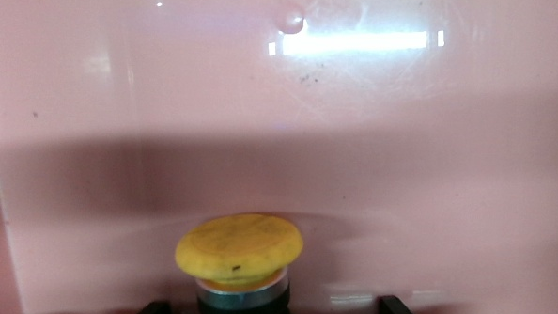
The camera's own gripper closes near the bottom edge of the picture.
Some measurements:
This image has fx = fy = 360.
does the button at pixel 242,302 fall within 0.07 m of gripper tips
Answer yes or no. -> yes
